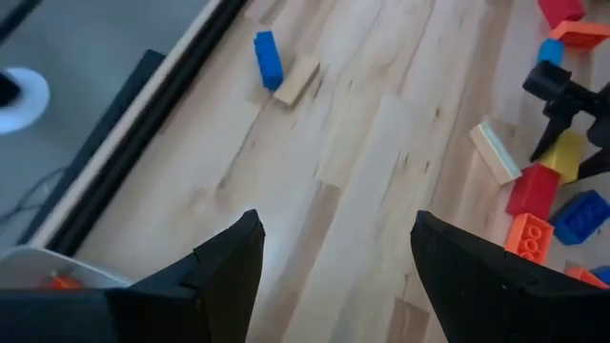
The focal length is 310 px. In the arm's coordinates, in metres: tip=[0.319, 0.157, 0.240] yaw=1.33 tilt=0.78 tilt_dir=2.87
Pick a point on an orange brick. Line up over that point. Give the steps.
Orange brick: at (528, 241)
Going straight down, the gripper lands at: (312, 285)
Error right in the image ≈ 0.232 m
Error up in the image ≈ 0.044 m
Image right, in the arm's axes = (cos(yaw), sin(yaw)) = (cos(1.33), sin(1.33)) = (0.238, 0.971)
Image up, in the arm's axes = (-sin(yaw), cos(yaw)) = (-0.971, 0.238)
Move = error right × image right + error up × image up = 0.232 × (0.238, 0.971) + 0.044 × (-0.971, 0.238) = (0.012, 0.236) m
Target = tip + move = (0.319, 0.157) + (0.012, 0.236) = (0.331, 0.393) m
Length of the move = √(0.012² + 0.236²) = 0.236 m
Lined up before moving (within 0.02 m)? 0.236 ≥ 0.02, so no
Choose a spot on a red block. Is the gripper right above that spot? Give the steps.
Red block: at (535, 190)
Going straight down, the gripper lands at: (312, 285)
Error right in the image ≈ 0.247 m
Error up in the image ≈ 0.098 m
Image right, in the arm's axes = (cos(yaw), sin(yaw)) = (cos(1.33), sin(1.33)) = (0.238, 0.971)
Image up, in the arm's axes = (-sin(yaw), cos(yaw)) = (-0.971, 0.238)
Move = error right × image right + error up × image up = 0.247 × (0.238, 0.971) + 0.098 × (-0.971, 0.238) = (-0.036, 0.263) m
Target = tip + move = (0.319, 0.157) + (-0.036, 0.263) = (0.283, 0.420) m
Length of the move = √((-0.036)² + 0.263²) = 0.265 m
Lined up (within 0.02 m)? 0.265 ≥ 0.02, so no
